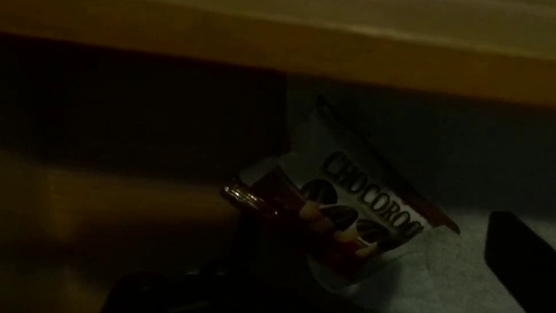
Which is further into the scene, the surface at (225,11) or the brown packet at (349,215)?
brown packet at (349,215)

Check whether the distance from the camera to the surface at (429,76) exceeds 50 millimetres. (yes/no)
yes

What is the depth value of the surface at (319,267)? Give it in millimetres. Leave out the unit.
257

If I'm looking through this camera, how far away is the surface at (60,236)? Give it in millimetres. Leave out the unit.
288

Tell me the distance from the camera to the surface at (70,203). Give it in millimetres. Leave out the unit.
275

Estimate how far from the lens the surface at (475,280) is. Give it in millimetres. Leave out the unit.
267

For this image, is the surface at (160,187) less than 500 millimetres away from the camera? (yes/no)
yes

